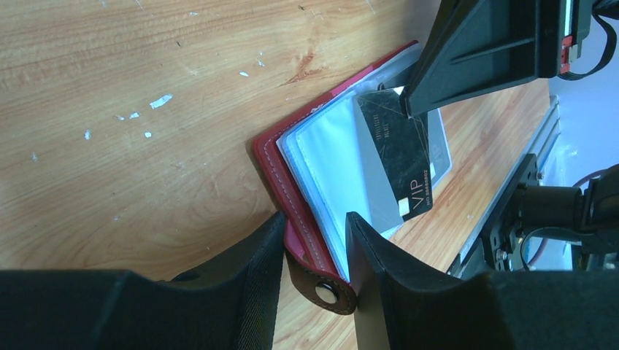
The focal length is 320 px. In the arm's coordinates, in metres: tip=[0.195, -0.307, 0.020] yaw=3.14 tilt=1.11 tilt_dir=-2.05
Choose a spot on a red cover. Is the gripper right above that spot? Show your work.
Red cover: at (292, 197)
Spot straight below the gripper: (307, 216)
Gap right in the picture ≈ -0.008 m
Gap up in the picture ≈ 0.009 m
Picture right, in the arm's axes = (cos(yaw), sin(yaw)) = (cos(3.14), sin(3.14)) = (-1.000, 0.002)
Picture up, in the arm's axes = (-sin(yaw), cos(yaw)) = (-0.002, -1.000)
Move = gap right * picture right + gap up * picture up = -0.008 * (-1.000, 0.002) + 0.009 * (-0.002, -1.000) = (0.008, -0.009) m
Target = tip + move = (0.195, -0.307) + (0.008, -0.009) = (0.203, -0.316) m
Length of the move = sqrt(0.008^2 + (-0.009)^2) = 0.012 m
Lined up (within 0.02 m)? 0.012 < 0.02, so yes
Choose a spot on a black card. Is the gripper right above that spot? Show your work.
Black card: at (399, 157)
Spot straight below the gripper: (307, 216)
Gap right in the picture ≈ 0.067 m
Gap up in the picture ≈ 0.034 m
Picture right, in the arm's axes = (cos(yaw), sin(yaw)) = (cos(3.14), sin(3.14)) = (-1.000, 0.002)
Picture up, in the arm's axes = (-sin(yaw), cos(yaw)) = (-0.002, -1.000)
Move = gap right * picture right + gap up * picture up = 0.067 * (-1.000, 0.002) + 0.034 * (-0.002, -1.000) = (-0.067, -0.034) m
Target = tip + move = (0.195, -0.307) + (-0.067, -0.034) = (0.128, -0.341) m
Length of the move = sqrt((-0.067)^2 + (-0.034)^2) = 0.075 m
Lined up (within 0.02 m)? 0.075 >= 0.02, so no
